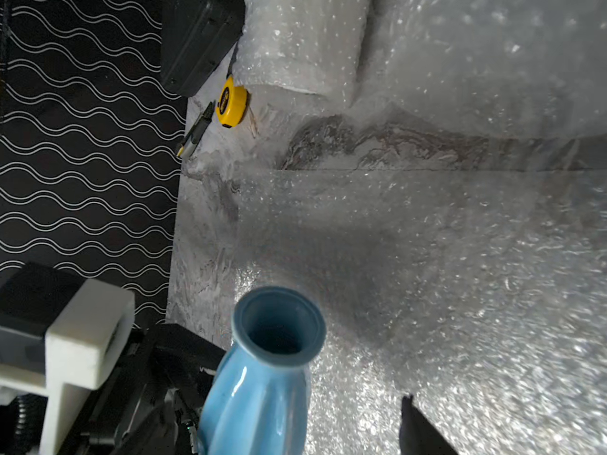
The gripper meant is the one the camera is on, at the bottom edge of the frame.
[INFO] fingertips to the vase: 6.3 centimetres
[INFO] the yellow tape measure depth: 42.3 centimetres
[INFO] the yellow tape measure alignment move from the gripper axis: left: 8.1 centimetres, up: 5.7 centimetres
[INFO] the bubble wrap at x=553, y=301 lateral side relative to the gripper: right
